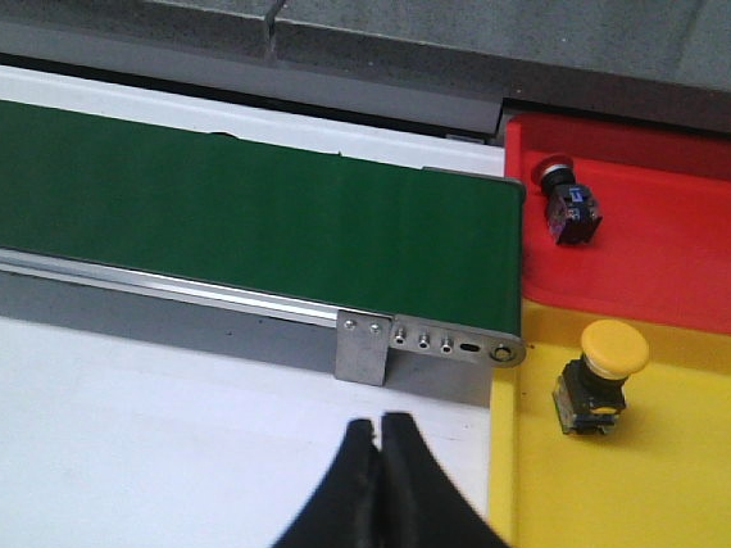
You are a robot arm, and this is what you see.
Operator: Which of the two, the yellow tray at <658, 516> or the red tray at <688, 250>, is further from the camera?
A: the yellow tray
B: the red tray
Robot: B
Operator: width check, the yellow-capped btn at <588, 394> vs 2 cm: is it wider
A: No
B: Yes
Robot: B
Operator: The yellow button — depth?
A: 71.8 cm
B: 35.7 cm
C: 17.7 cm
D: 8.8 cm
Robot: B
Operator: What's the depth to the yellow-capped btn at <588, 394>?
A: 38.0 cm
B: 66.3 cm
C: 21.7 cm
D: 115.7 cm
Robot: A
